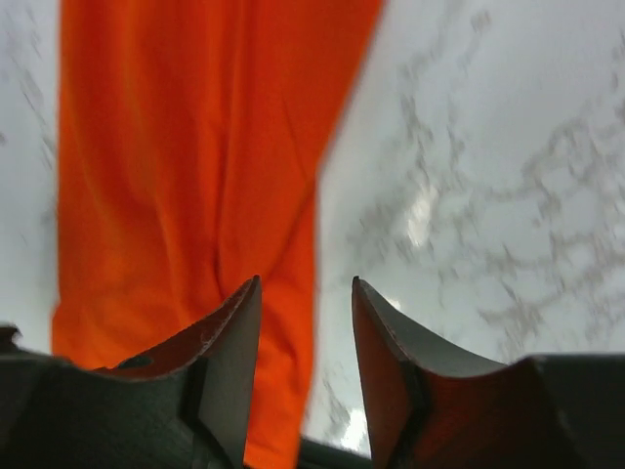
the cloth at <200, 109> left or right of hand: left
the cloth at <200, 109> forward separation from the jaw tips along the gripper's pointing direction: 4 inches
